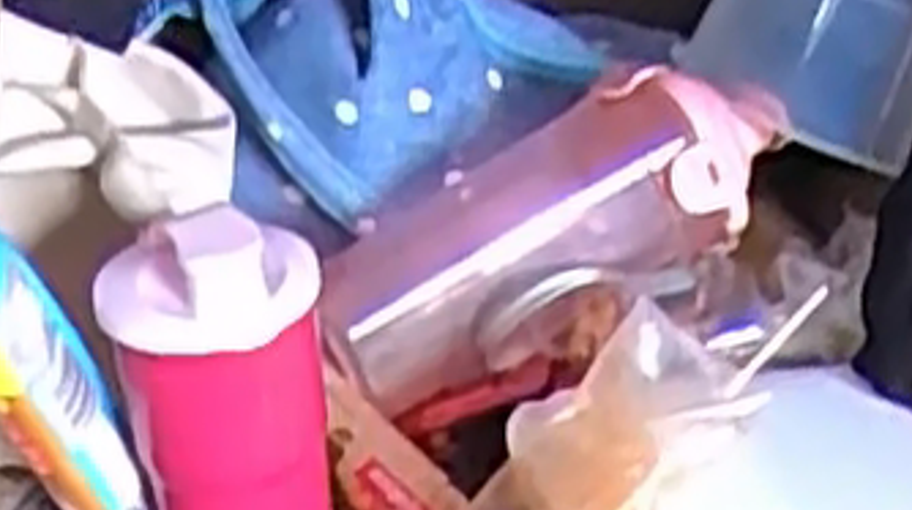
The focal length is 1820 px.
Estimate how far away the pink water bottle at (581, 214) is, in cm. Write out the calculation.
Opposite edges: (327, 348), (774, 100)
Physical size ≈ 21.6 cm
Size in the image = √((774 - 327)² + (348 - 100)²) = 511 px
Distance from the camera = focal length × physical size / size in the image = 1820 × 21.6 / 511 = 76.9 cm
